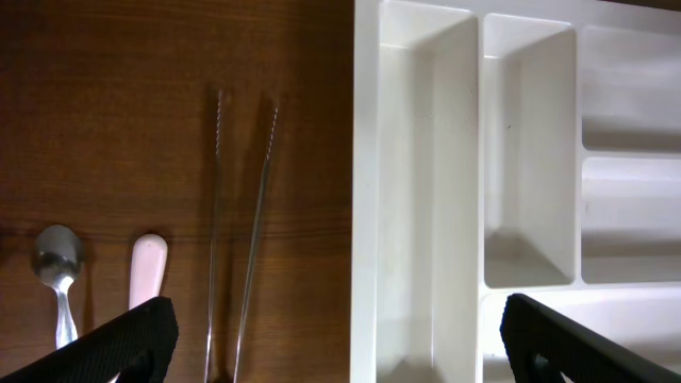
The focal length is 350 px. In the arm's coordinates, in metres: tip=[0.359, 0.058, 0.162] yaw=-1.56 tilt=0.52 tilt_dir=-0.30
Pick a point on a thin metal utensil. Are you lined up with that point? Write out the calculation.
Thin metal utensil: pixel (266, 165)
Going straight down, the gripper lands at: (300, 245)
Gap right in the picture ~ -0.026 m
Gap up in the picture ~ 0.060 m
Picture right, in the arm's axes = (cos(yaw), sin(yaw)) = (cos(-1.56), sin(-1.56)) = (0.011, -1.000)
Picture up, in the arm's axes = (-sin(yaw), cos(yaw)) = (1.000, 0.011)
Move = gap right * picture right + gap up * picture up = -0.026 * (0.011, -1.000) + 0.060 * (1.000, 0.011) = (0.060, 0.027) m
New position = tip + move = (0.359, 0.058) + (0.060, 0.027) = (0.419, 0.085) m
Distance to move = sqrt(0.060**2 + 0.027**2) = 0.066 m
Lined up (within 0.02 m)? 0.066 >= 0.02, so no
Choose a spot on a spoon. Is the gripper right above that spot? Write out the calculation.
Spoon: pixel (57, 255)
Going straight down, the gripper lands at: (300, 245)
Gap right in the picture ~ -0.163 m
Gap up in the picture ~ -0.005 m
Picture right, in the arm's axes = (cos(yaw), sin(yaw)) = (cos(-1.56), sin(-1.56)) = (0.011, -1.000)
Picture up, in the arm's axes = (-sin(yaw), cos(yaw)) = (1.000, 0.011)
Move = gap right * picture right + gap up * picture up = -0.163 * (0.011, -1.000) + (-0.005) * (1.000, 0.011) = (-0.007, 0.163) m
New position = tip + move = (0.359, 0.058) + (-0.007, 0.163) = (0.352, 0.221) m
Distance to move = sqrt((-0.007)**2 + 0.163**2) = 0.163 m
Lined up (within 0.02 m)? 0.163 >= 0.02, so no
